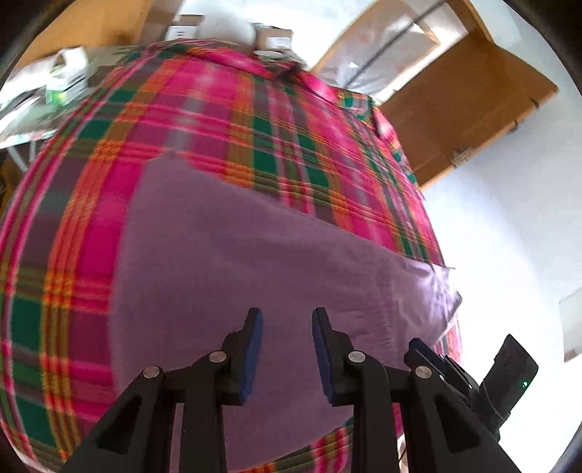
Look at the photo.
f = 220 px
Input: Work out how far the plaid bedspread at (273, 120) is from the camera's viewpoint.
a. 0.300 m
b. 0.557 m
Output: a
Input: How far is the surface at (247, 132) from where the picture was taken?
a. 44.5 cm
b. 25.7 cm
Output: b
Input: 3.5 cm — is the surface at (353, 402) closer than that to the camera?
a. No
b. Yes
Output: a
